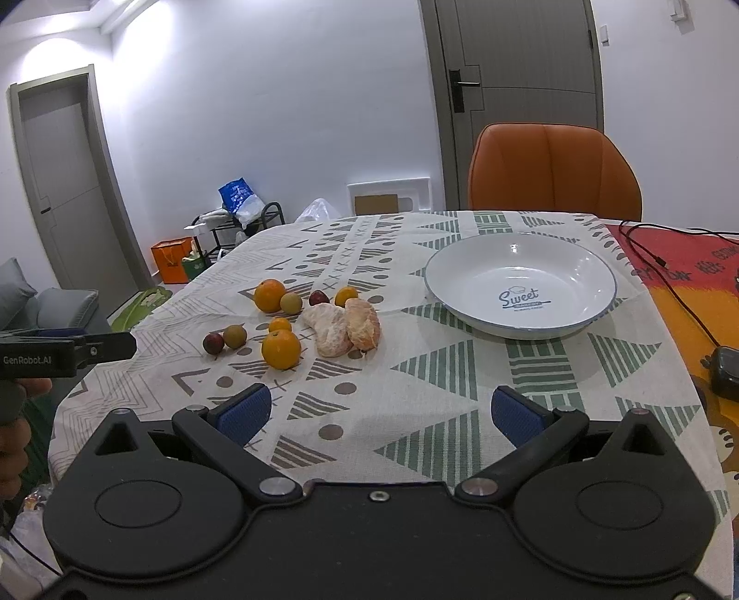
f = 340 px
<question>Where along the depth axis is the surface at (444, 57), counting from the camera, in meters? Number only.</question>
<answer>1.37</answer>
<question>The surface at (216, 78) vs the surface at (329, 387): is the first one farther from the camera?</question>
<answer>Yes.</answer>
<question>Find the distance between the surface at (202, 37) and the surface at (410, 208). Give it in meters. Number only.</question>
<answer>1.79</answer>
